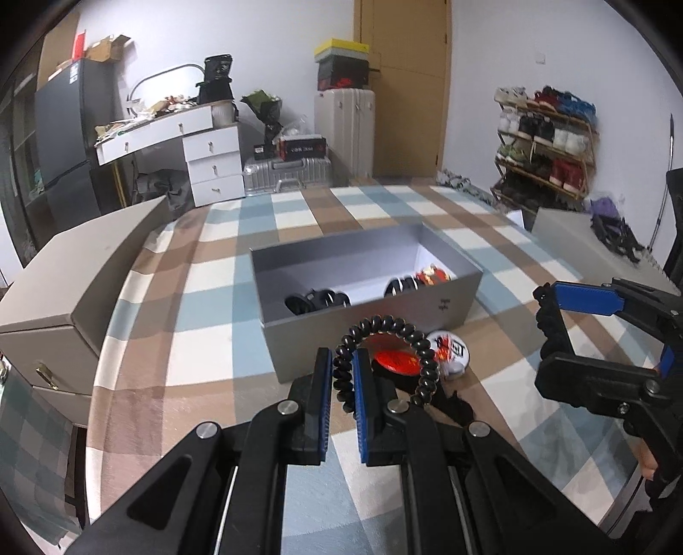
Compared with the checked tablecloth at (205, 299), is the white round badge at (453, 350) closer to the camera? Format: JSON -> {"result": true}
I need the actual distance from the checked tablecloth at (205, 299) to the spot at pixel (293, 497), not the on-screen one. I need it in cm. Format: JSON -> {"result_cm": 21.8}
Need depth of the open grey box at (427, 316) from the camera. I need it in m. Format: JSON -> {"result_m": 0.204}
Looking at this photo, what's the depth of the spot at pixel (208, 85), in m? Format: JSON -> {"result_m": 1.004}
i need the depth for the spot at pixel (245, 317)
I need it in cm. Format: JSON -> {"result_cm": 24.3}
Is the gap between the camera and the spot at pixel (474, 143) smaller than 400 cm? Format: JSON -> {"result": true}
